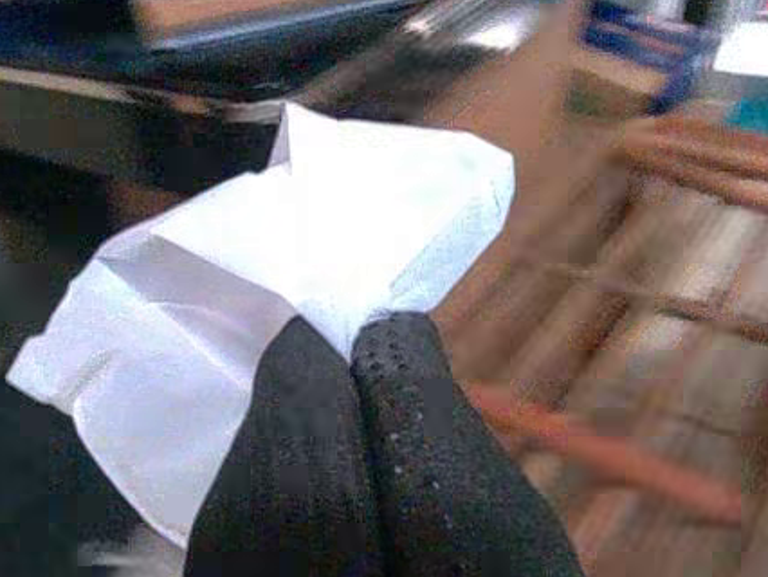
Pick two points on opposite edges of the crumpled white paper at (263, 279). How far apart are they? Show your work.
True span: about 7.8 cm
Edges: (88, 449), (420, 128)
Apparent span = sqrt((420 - 88)^2 + (449 - 128)^2) = 462 px
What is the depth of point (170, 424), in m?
0.119
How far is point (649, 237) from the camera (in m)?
0.610
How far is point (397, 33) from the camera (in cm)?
41.0
